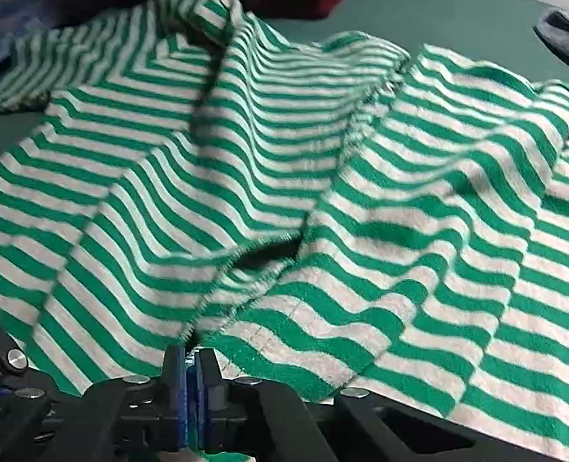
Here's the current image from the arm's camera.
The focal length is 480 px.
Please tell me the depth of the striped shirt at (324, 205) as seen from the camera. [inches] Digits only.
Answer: 9.6
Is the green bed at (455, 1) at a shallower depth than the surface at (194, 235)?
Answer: no
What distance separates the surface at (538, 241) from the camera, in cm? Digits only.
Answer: 24.3
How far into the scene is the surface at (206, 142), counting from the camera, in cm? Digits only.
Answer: 28.8
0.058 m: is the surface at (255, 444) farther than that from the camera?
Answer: yes
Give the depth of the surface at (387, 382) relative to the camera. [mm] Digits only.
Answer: 193
